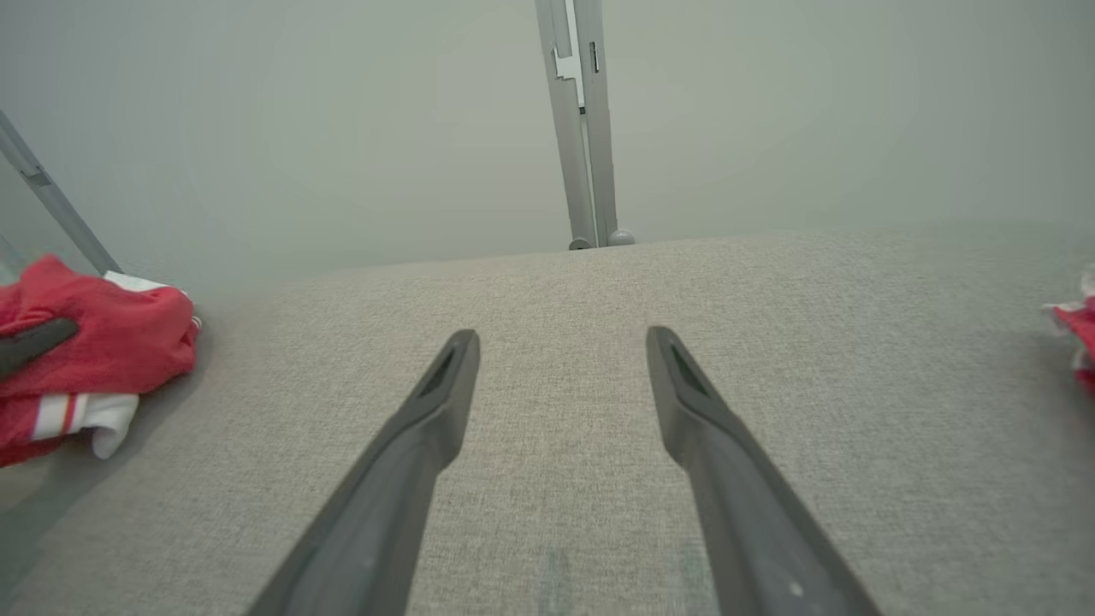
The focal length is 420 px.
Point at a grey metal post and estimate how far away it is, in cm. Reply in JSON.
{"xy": [582, 127], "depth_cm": 58.7}
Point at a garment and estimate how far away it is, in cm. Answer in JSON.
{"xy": [103, 341], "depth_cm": 23.3}
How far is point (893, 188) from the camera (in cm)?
55.7
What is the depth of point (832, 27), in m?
0.47
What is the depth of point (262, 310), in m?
0.37
